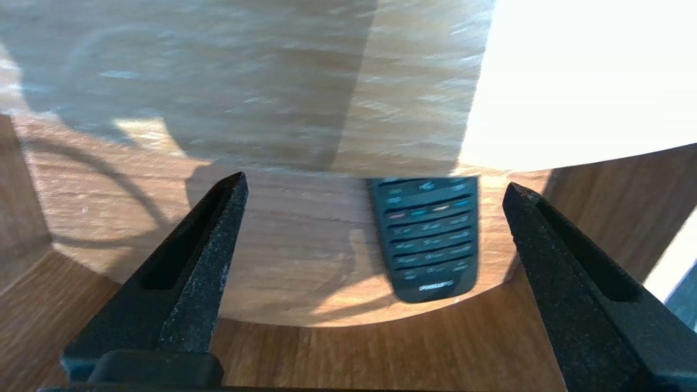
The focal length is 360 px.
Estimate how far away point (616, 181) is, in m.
0.15
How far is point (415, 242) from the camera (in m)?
0.17
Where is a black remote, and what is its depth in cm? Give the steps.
Position in the image: (425, 207)
Endpoints: (380, 240), (477, 239)
Apparent size = sqrt((477 - 380)^2 + (240 - 239)^2) = 97 px
Actual size: about 4.7 cm
Depth = focal length * actual size / apparent size = 360 * 4.7 / 97 = 17.4 cm
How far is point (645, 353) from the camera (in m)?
0.06
